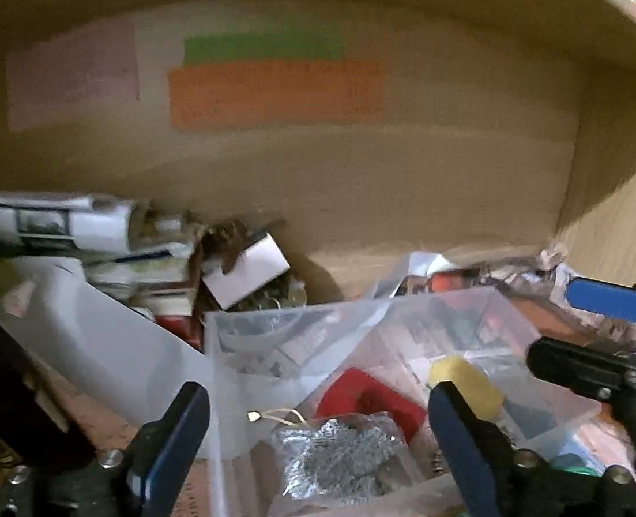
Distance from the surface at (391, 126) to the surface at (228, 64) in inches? ~6.9 inches
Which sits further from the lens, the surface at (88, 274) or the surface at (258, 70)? the surface at (258, 70)
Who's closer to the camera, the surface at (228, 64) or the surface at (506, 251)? the surface at (228, 64)
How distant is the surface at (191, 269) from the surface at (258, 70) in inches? ~7.5 inches
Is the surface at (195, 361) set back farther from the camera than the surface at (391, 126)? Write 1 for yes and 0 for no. 0
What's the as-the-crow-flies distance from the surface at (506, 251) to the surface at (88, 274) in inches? ~20.1 inches
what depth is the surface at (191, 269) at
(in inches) ~10.8 inches
